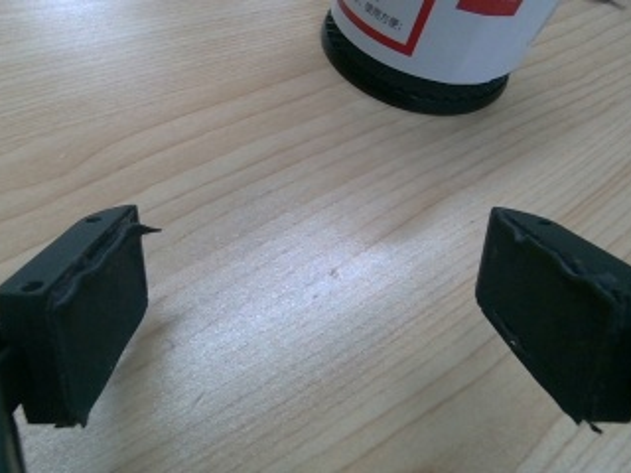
From the lens, point 30,255 is about 11.1 centimeters away.
The estimated depth of point 144,30 from the camera is 16.8 centimeters.
The difference in camera distance, point 140,109 minus point 18,219, is 3.0 centimeters.
Point 371,322 sits 12.1 centimeters from the camera.
From point 30,255 to point 371,322 it is 9.6 centimeters.
Measured in 3D, the distance from point 417,298 to point 18,219 is 11.7 centimeters.
